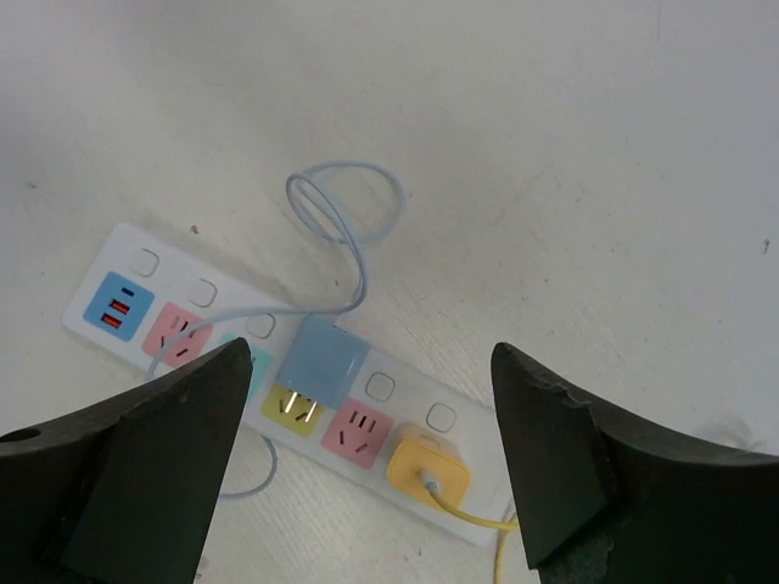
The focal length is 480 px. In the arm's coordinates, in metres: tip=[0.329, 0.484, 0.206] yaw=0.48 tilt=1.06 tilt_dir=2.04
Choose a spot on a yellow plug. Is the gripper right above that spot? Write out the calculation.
Yellow plug: at (422, 453)
Spot straight below the gripper: (374, 368)
Gap right in the picture ≈ 0.027 m
Gap up in the picture ≈ -0.045 m
Picture right, in the arm's axes = (cos(yaw), sin(yaw)) = (cos(0.48), sin(0.48)) = (0.887, 0.462)
Picture up, in the arm's axes = (-sin(yaw), cos(yaw)) = (-0.462, 0.887)
Move = gap right * picture right + gap up * picture up = 0.027 * (0.887, 0.462) + (-0.045) * (-0.462, 0.887) = (0.045, -0.027) m
Goal = tip + move = (0.329, 0.484) + (0.045, -0.027) = (0.374, 0.457) m
Length of the move = sqrt(0.045^2 + (-0.027)^2) = 0.052 m
Lined up (within 0.02 m)? 0.052 >= 0.02, so no
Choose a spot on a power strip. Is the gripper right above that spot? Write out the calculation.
Power strip: at (141, 291)
Spot straight below the gripper: (374, 368)
Gap right in the picture ≈ -0.146 m
Gap up in the picture ≈ 0.045 m
Picture right, in the arm's axes = (cos(yaw), sin(yaw)) = (cos(0.48), sin(0.48)) = (0.887, 0.462)
Picture up, in the arm's axes = (-sin(yaw), cos(yaw)) = (-0.462, 0.887)
Move = gap right * picture right + gap up * picture up = -0.146 * (0.887, 0.462) + 0.045 * (-0.462, 0.887) = (-0.150, -0.028) m
Goal = tip + move = (0.329, 0.484) + (-0.150, -0.028) = (0.179, 0.456) m
Length of the move = sqrt((-0.150)^2 + (-0.028)^2) = 0.153 m
Lined up (within 0.02 m)? 0.153 >= 0.02, so no
